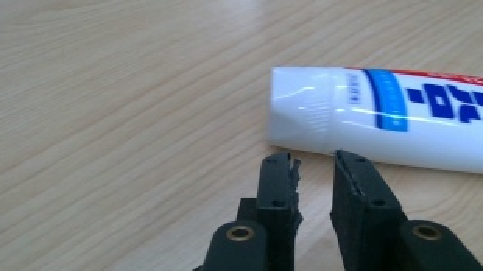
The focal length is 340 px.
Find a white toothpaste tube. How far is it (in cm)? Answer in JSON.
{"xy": [451, 122], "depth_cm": 14.4}
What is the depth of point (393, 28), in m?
0.210
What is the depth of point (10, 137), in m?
0.175
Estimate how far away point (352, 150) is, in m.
0.148
